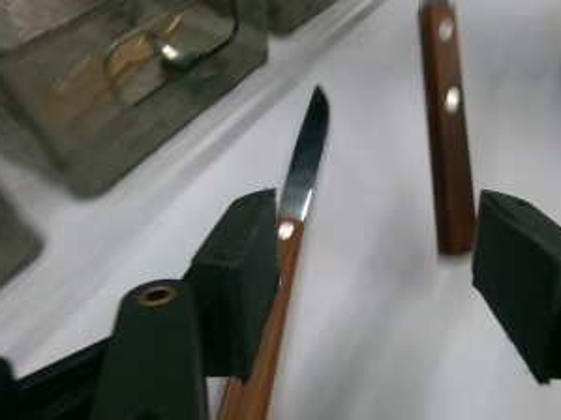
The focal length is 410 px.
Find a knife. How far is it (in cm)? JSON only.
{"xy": [453, 190], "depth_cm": 15.0}
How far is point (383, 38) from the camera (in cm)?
30.2
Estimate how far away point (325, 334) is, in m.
0.156
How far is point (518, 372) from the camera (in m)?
0.152
